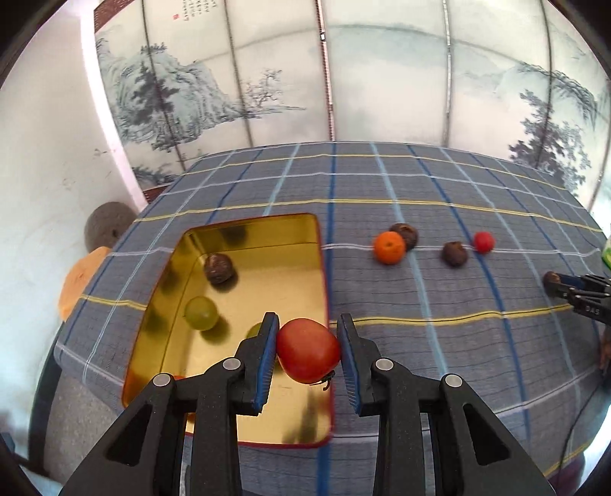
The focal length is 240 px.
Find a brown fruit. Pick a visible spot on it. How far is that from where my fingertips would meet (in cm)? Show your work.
Where the fingertips would meet: pixel (305, 319), depth ≈ 13.1 cm
Brown fruit: pixel (219, 268), depth ≈ 26.2 cm
Ahead = object depth - fingertip depth = 26.2 - 13.1 = 13.1 cm
Right of the fingertips ≈ -10.2 cm
Down from the fingertips ≈ -2.3 cm
Total distance = √(ahead² + right² + down²) = √(13.1² + (-10.2)² + (-2.3)²) = 16.8 cm
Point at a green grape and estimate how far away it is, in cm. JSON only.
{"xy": [201, 314], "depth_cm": 20.9}
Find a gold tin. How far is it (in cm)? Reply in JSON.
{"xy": [267, 282], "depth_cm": 26.8}
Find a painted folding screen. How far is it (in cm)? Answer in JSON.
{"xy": [344, 95], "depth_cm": 74.6}
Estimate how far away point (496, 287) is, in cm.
21.6
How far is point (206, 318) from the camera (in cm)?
21.1
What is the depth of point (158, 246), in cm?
34.6
